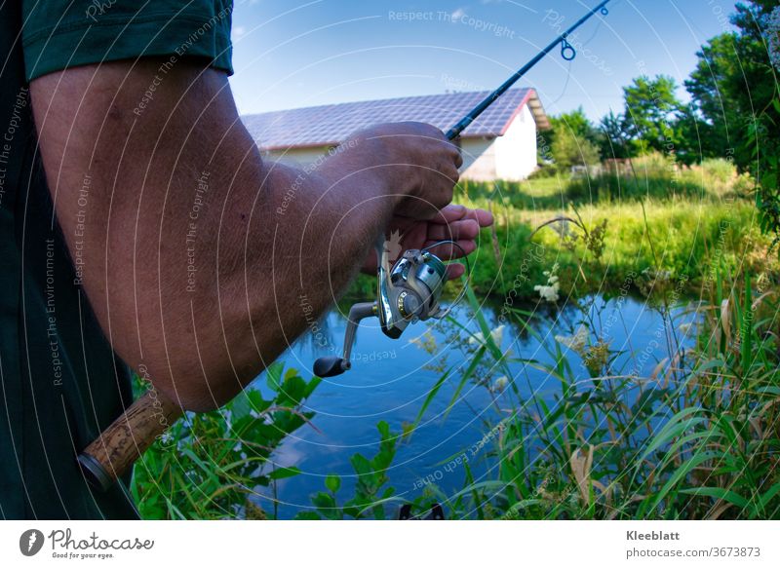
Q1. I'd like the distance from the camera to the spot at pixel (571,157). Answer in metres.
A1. 1.015 metres.

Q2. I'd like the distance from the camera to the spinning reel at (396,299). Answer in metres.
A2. 0.799 metres.

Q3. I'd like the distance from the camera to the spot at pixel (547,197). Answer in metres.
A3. 1.046 metres.

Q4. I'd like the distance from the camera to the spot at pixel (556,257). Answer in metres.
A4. 1.118 metres.

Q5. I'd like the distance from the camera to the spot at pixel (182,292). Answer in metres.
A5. 0.634 metres.

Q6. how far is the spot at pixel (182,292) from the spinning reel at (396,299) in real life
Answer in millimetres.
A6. About 205 millimetres.

